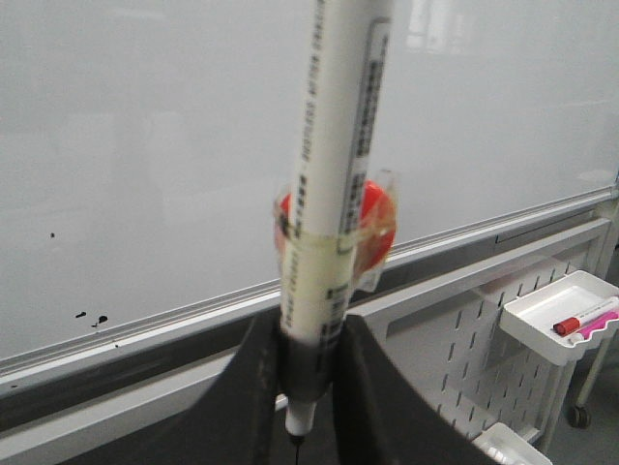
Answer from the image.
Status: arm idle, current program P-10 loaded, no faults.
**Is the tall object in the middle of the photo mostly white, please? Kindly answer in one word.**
Yes

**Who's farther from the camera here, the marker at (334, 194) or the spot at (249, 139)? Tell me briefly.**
The spot at (249, 139) is more distant.

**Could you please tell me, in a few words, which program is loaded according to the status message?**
Program P-10

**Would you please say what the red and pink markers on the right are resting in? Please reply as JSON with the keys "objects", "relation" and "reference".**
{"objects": ["red marker", "pink marker"], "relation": "in", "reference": "white tray"}

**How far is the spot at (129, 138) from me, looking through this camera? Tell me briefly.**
Somewhere near 9.4 in.

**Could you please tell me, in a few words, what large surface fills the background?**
A whiteboard

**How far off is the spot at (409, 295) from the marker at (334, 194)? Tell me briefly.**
Somewhere around 14.4 in.

